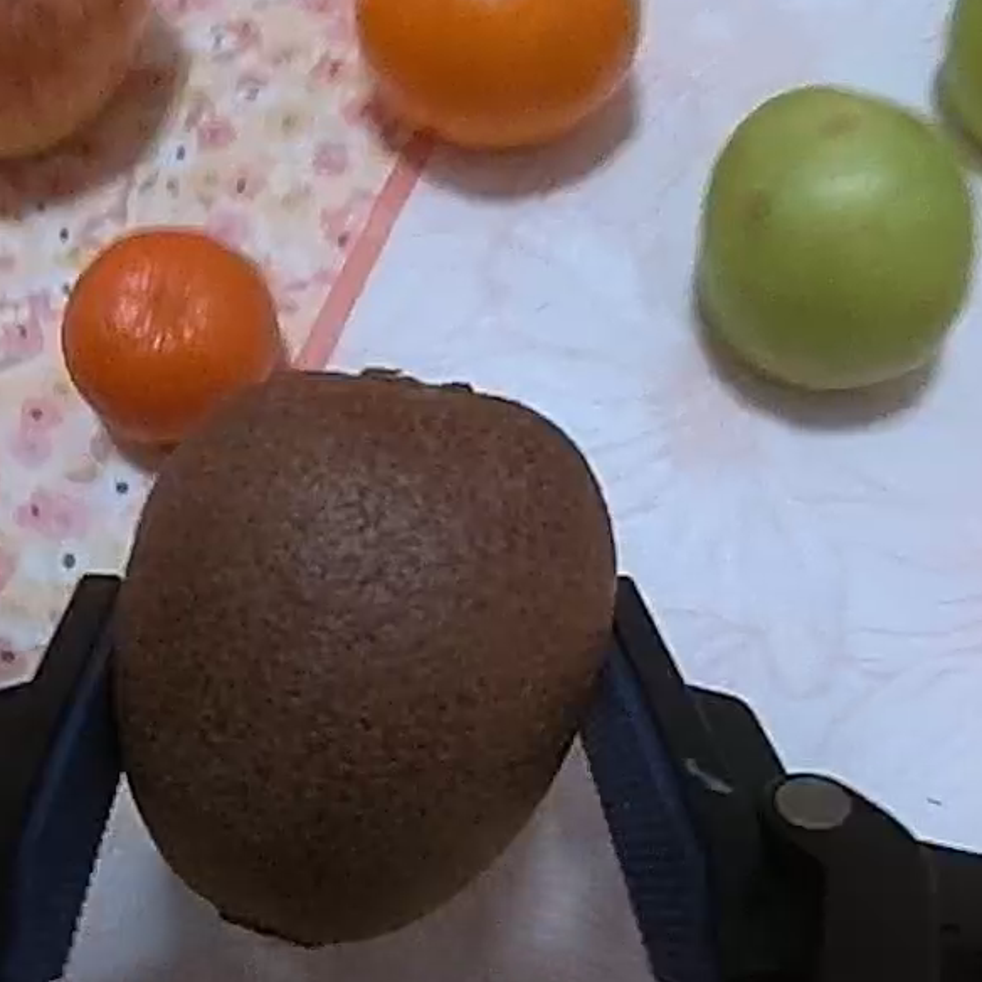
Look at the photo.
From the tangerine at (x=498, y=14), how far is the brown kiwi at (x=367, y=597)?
12 centimeters
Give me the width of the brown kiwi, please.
I'd estimate 5 centimeters.
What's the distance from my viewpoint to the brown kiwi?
About 9 centimeters.
